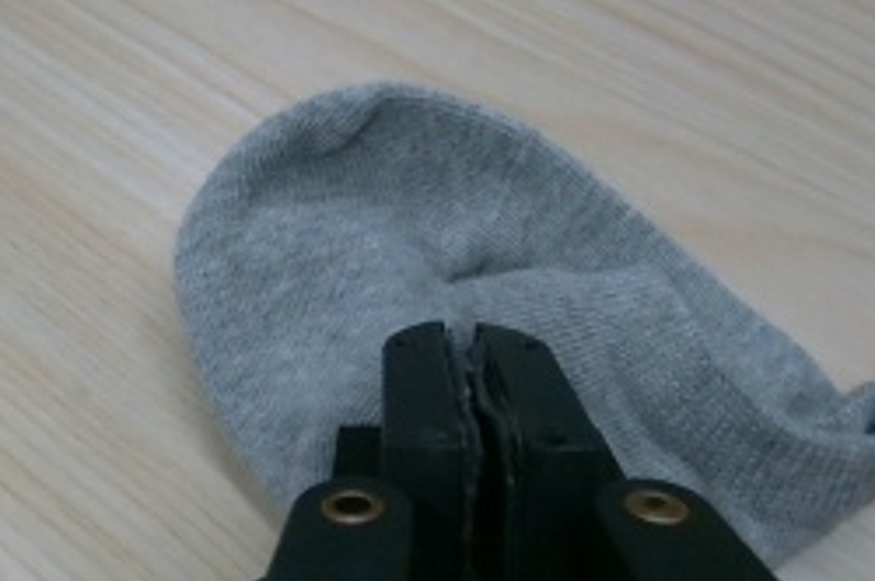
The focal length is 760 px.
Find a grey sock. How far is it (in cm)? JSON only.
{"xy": [393, 211], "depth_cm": 11.4}
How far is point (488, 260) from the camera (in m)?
0.11
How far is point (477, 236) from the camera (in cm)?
11.3
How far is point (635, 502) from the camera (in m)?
0.07
